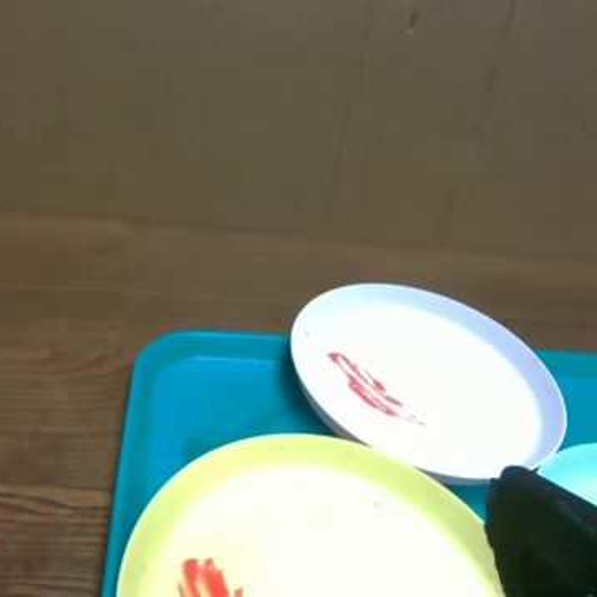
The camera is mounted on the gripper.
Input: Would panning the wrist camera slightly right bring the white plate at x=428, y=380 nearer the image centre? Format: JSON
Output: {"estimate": "yes"}
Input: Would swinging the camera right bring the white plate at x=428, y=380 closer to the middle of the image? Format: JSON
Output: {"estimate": "yes"}
